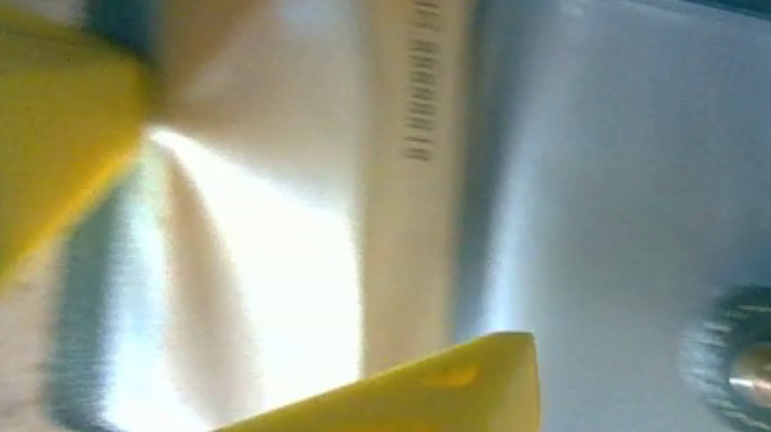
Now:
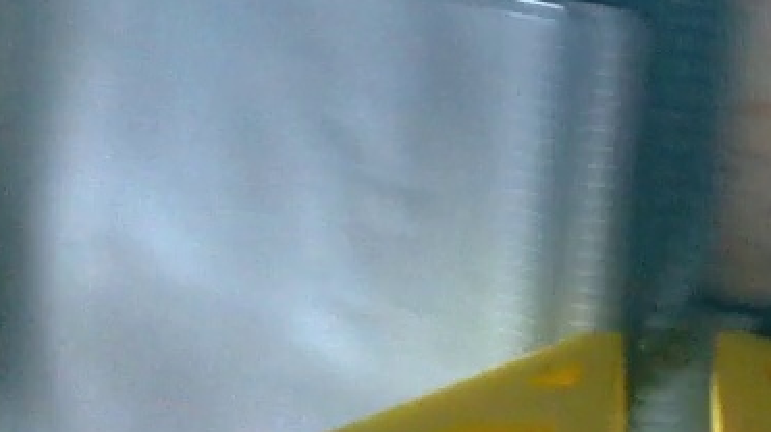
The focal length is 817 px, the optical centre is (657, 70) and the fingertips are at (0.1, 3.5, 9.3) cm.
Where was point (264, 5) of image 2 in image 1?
[716, 41]
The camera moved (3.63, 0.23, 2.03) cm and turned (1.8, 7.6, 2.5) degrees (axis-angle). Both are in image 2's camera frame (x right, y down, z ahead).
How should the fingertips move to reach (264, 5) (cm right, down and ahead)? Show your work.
Match in image 1: (716, 41)
Lens distortion: small
With the camera's turn undone = (716, 41) rotated by (-1.8, -7.6, -2.5) degrees = (607, 67)
Parallax in x = 607 - 264 = 343 px
Pixels from centre = 607 - 657 = -50 px
Depth = (focal length * move right - pixels from centre * move ahead) / parallax = (817 * 3.63 - (-50) * 2.03) / 343 = (2965.71 - (-101.5)) / 343 = 3067.21 / 343 = 8.9 cm
Right of the camera = (x - centre x) * depth / focal length = (264 - 657) * 8.9 / 817 = -4.3 cm
Down from the camera = (y - centre y) * depth / focal length = (5 - 70) * 8.9 / 817 = -0.7 cm
From the fingertips = (right, down, depth) - fingertips = (-4.3, -0.7, 8.9) - (0.1, 3.5, 9.3) = (-4.4, -4.2, -0.4) cm
Between the fingers? no
